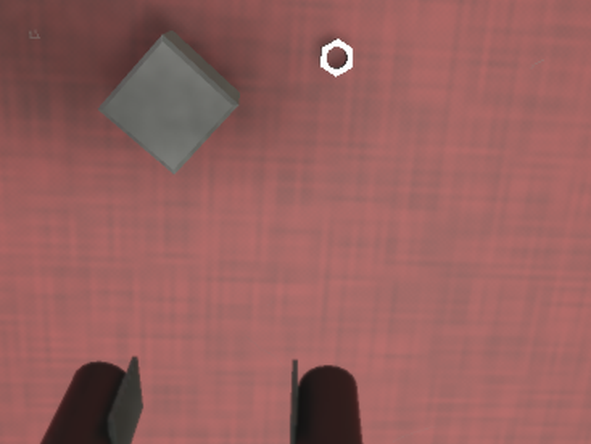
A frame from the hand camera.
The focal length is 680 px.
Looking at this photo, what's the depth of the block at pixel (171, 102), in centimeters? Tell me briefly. Maybe 18.8 centimeters.
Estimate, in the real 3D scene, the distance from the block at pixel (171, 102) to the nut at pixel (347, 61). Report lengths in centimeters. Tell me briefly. Looks like 5.8 centimeters.
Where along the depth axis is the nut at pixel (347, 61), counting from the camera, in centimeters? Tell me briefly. It's about 21.1 centimeters away.
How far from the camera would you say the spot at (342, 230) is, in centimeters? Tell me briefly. Estimated at 23.3 centimeters.
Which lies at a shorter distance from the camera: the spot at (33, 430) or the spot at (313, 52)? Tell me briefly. That's the spot at (313, 52).
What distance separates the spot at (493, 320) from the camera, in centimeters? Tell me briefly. Roughly 24.8 centimeters.
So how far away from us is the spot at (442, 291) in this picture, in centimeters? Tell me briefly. Maybe 24.3 centimeters.
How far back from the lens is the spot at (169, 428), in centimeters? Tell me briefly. The camera is 25.3 centimeters from the spot at (169, 428).
